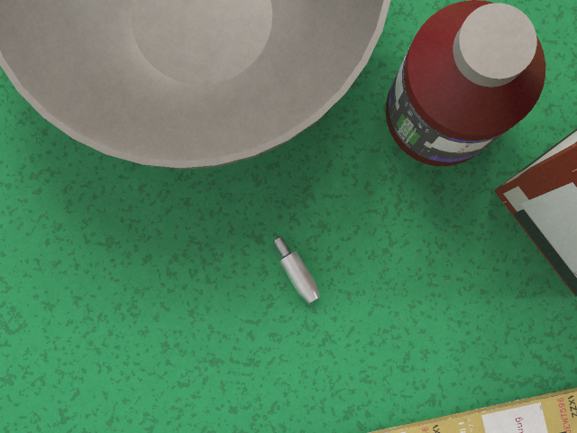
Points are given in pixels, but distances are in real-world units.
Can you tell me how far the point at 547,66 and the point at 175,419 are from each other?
270 millimetres

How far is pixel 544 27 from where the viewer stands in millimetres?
467

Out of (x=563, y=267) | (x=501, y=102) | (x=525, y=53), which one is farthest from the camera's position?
(x=563, y=267)

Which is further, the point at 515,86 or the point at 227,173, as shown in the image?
the point at 227,173

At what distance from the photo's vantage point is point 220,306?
453mm

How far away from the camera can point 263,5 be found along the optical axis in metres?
0.464

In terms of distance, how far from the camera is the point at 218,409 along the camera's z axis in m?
0.448

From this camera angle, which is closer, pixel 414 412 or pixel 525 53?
pixel 525 53

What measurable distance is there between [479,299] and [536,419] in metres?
0.066

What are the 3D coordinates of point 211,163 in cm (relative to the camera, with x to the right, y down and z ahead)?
(-3.3, -2.3, 37.8)

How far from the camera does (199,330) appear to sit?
1.483 ft

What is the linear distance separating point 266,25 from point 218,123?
0.061 m

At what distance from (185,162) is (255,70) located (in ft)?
0.331

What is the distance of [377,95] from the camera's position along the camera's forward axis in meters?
0.464

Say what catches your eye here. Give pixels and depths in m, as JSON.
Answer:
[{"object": "plug", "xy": [297, 271], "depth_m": 0.444}]

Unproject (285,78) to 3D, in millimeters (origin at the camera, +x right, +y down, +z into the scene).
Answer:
(-2, -71, 451)

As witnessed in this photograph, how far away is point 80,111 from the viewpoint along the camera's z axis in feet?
1.376

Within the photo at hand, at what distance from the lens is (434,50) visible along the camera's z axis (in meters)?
0.362
